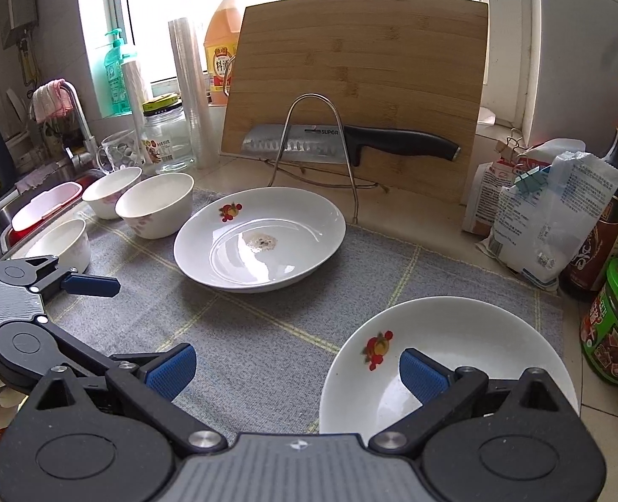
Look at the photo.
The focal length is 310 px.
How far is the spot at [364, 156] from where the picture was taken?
35 centimetres
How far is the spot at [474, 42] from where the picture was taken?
25 centimetres
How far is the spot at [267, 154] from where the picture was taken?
42 centimetres
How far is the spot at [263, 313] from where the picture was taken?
27 centimetres
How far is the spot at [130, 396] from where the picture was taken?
6 centimetres
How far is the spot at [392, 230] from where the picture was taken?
36 centimetres
